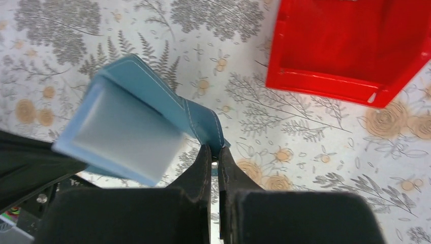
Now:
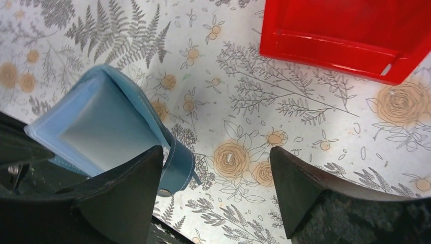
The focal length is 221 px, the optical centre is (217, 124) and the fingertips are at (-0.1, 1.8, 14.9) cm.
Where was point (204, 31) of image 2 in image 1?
[211, 64]
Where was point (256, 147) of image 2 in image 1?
[267, 164]
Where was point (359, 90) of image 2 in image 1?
[350, 110]
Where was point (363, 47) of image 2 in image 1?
[351, 81]
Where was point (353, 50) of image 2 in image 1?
[344, 84]
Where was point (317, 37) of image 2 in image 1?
[313, 74]
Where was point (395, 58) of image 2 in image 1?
[378, 90]
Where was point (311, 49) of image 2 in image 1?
[309, 83]
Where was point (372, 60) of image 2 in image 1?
[360, 91]
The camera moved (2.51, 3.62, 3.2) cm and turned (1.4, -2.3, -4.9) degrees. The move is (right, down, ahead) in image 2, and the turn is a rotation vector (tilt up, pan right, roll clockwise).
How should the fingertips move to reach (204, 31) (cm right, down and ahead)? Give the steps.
In image 1: (211, 64)
Lens distortion: small
Corrected for the turn = (211, 64) rotated by (-1.4, 2.3, 4.9) degrees = (225, 70)
Disparity in y = 70 - 31 = 39 px
Pixels from centre = 70 - 124 = -54 px
Depth = (focal length * move down - pixels from centre * move ahead) / disparity = (221 * 3.62 - (-54) * 3.2) / 39 = (800.02 - (-172.8)) / 39 = 972.82 / 39 = 24.9 cm
Right of the camera = (x - centre x) * depth / focal length = (204 - 217) * 24.9 / 221 = -1.5 cm
Down from the camera = (y - centre y) * depth / focal length = (31 - 124) * 24.9 / 221 = -10.5 cm
From the fingertips = (right, down, depth) - fingertips = (-1.5, -10.5, 24.9) - (-0.1, 1.8, 14.9) = (-1.4, -12.3, 10.0) cm
Between the fingers? no
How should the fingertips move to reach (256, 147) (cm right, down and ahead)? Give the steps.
In image 1: (267, 164)
Lens distortion: small
Corrected for the turn = (267, 164) rotated by (-1.4, 2.3, 4.9) degrees = (273, 175)
Disparity in y = 175 - 147 = 28 px
Pixels from centre = 175 - 124 = 51 px
Depth = (focal length * move down - pixels from centre * move ahead) / disparity = (221 * 3.62 - 51 * 3.2) / 28 = (800.02 - 163.2) / 28 = 636.82 / 28 = 22.7 cm
Right of the camera = (x - centre x) * depth / focal length = (256 - 217) * 22.7 / 221 = 4.0 cm
Down from the camera = (y - centre y) * depth / focal length = (147 - 124) * 22.7 / 221 = 2.4 cm
From the fingertips = (right, down, depth) - fingertips = (4.0, 2.4, 22.7) - (-0.1, 1.8, 14.9) = (4.1, 0.6, 7.8) cm
Between the fingers? no
